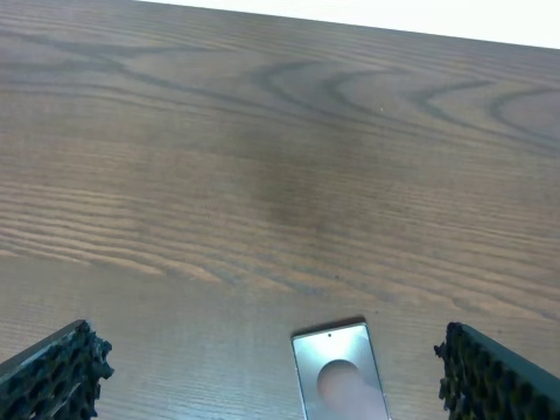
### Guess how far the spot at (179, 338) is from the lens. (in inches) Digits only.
14.8

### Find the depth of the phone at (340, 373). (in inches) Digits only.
14.2

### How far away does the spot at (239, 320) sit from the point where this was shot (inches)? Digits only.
15.0

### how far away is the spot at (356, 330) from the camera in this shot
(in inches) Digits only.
14.6

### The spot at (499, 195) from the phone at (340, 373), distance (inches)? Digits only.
10.6

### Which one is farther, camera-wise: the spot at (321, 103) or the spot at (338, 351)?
spot at (321, 103)

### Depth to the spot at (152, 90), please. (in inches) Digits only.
18.1

